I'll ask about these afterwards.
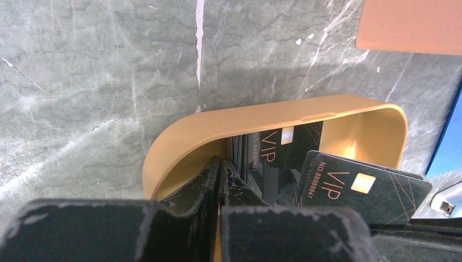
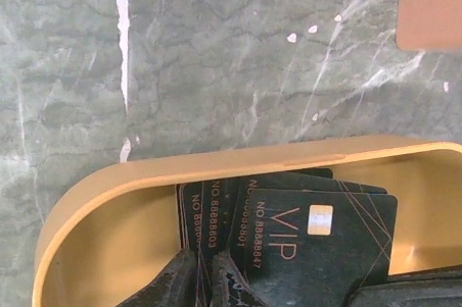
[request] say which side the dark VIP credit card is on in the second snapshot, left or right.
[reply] right
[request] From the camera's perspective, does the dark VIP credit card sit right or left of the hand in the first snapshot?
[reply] right
